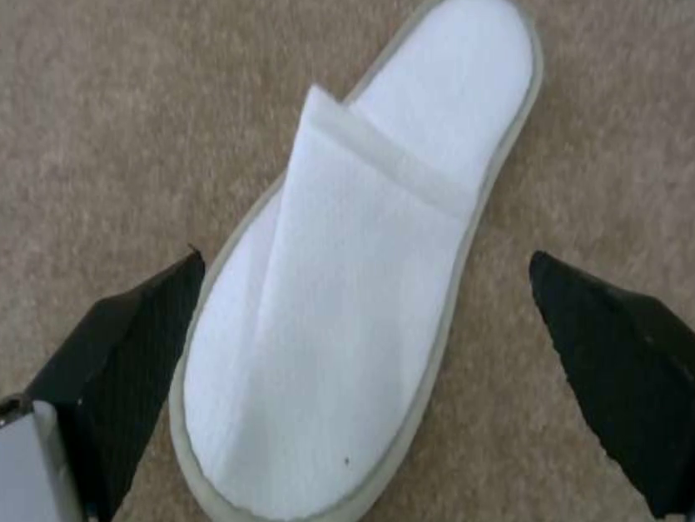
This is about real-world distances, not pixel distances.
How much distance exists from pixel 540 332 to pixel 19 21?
0.340m

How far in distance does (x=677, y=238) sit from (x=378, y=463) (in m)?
0.196

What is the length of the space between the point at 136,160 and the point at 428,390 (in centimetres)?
18.0

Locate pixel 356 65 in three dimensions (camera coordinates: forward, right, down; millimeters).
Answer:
(254, 5, -93)

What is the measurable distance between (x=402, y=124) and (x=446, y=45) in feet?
0.165

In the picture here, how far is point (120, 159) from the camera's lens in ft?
0.715

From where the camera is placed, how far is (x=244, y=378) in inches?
6.67

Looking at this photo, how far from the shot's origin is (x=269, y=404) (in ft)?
0.549

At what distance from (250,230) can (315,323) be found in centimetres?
4.9

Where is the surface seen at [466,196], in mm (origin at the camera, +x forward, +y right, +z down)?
(201, 59, -24)

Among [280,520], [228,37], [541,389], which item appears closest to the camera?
[280,520]

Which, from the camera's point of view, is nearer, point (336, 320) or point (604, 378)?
point (604, 378)

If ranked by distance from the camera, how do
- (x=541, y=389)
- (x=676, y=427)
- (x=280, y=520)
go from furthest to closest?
1. (x=541, y=389)
2. (x=280, y=520)
3. (x=676, y=427)

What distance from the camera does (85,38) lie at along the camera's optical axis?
0.808 feet

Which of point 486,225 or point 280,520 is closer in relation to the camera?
point 280,520

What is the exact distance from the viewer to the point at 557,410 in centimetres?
18.9

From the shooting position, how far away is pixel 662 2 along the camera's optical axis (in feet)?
0.974

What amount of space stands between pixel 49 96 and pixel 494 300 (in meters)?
0.267

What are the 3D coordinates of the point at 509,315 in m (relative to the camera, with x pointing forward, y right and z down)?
(0.204, 0.082, 0.021)

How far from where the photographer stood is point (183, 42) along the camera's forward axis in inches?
9.86

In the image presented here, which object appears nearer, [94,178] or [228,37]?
[94,178]

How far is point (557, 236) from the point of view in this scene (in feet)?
0.727

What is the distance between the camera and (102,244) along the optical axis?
20.0 centimetres
